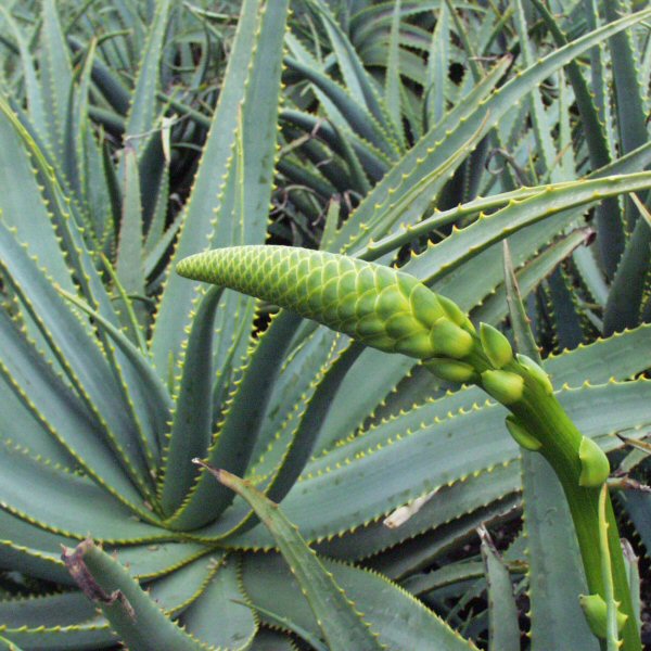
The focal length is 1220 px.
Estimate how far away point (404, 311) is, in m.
0.45
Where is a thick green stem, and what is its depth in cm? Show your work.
Pixel: (578, 497)
Opposite edges: (513, 362), (639, 649)
Span in pixels = √((639 − 513)² + (649 − 362)²) = 313 px
Physical span ≈ 12.6 cm
Depth = focal length × physical span ÷ span in pixels = 1220 × 12.6 ÷ 313 = 49.1 cm
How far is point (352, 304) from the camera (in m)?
0.45
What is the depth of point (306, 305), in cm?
45.9
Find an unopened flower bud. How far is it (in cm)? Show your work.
Pixel: (592, 464)
Opposite edges: (586, 436), (596, 487)
Span in pixels = √((596 − 586)² + (487 − 436)²) = 52 px
Physical span ≈ 2.0 cm
Depth = focal length × physical span ÷ span in pixels = 1220 × 2.0 ÷ 52 = 46.9 cm
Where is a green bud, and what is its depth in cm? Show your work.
Pixel: (450, 369)
Opposite edges: (424, 362), (474, 374)
Span in pixels = √((474 − 424)² + (374 − 362)²) = 51 px
Physical span ≈ 1.9 cm
Depth = focal length × physical span ÷ span in pixels = 1220 × 1.9 ÷ 51 = 45.5 cm
